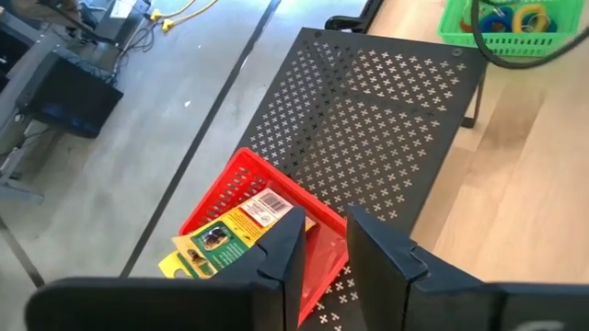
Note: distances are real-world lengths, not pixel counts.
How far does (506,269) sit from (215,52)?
86.34 inches

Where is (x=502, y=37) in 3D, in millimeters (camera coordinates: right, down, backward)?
(272, -175, -391)

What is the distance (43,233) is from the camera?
224.6cm

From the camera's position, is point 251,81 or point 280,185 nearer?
point 280,185

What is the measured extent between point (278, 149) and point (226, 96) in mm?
1678

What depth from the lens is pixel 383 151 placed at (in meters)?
0.299

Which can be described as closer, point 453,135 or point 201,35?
point 453,135

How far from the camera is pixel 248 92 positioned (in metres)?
1.846

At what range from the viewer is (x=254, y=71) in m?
1.896

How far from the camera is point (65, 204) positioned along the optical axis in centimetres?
225.5

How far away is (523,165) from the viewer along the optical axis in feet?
1.230

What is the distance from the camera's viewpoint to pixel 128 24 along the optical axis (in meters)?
2.733

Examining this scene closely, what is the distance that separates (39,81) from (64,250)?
1.191 m

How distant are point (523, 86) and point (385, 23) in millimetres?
253

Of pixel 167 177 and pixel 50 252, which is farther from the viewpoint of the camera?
pixel 50 252

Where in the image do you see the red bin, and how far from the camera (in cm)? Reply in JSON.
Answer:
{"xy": [317, 253], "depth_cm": 29.1}

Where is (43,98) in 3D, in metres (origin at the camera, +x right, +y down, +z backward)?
(-1.764, -0.486, -2.049)

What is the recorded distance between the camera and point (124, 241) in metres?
1.838
